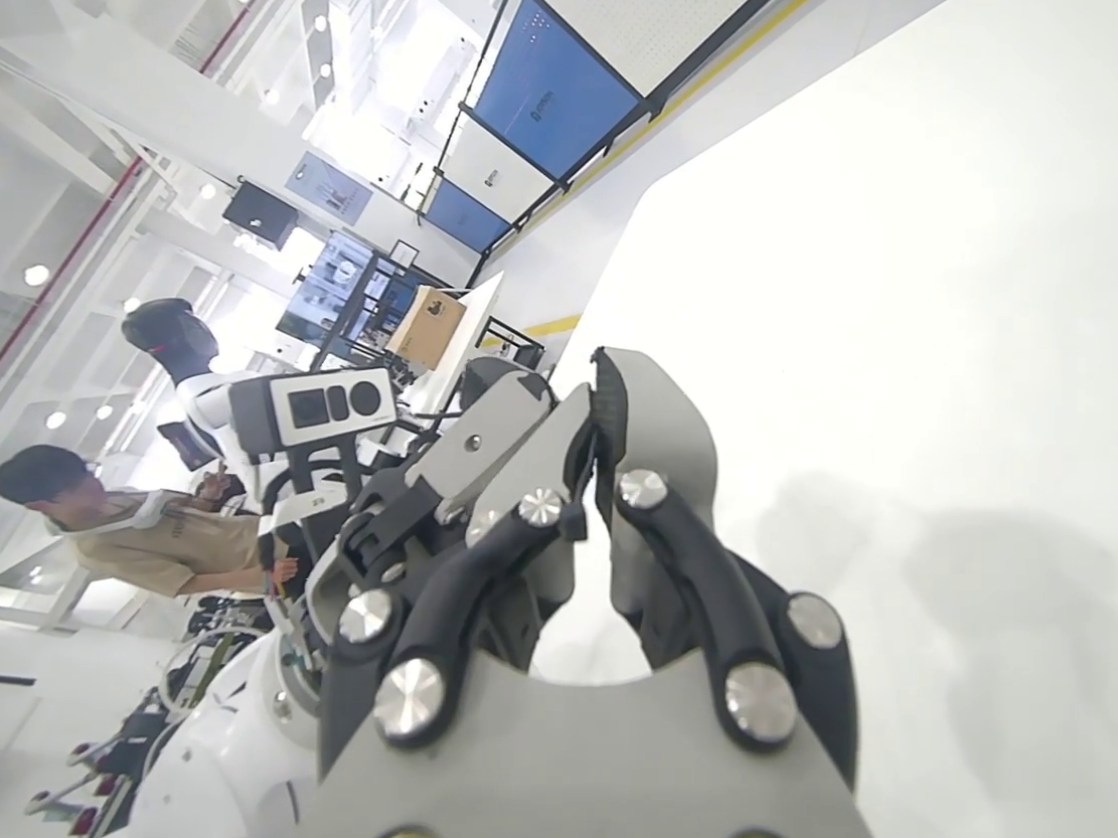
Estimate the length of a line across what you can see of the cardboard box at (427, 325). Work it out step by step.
Real size ≈ 28.3 cm
Edge pixels: (408, 360), (446, 294)
Size in the image = √((446 - 408)² + (360 - 294)²) = 76 px
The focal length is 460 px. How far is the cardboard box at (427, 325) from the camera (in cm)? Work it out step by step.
Depth = focal length × real size / size in the image = 460 × 28.3 / 76 = 171.3 cm
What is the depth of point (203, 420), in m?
1.37
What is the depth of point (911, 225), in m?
0.27
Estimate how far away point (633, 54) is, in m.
2.58
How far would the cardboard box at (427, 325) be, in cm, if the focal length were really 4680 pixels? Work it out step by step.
Depth = focal length × real size / size in the image = 4680 × 28.3 / 76 = 1742.7 cm
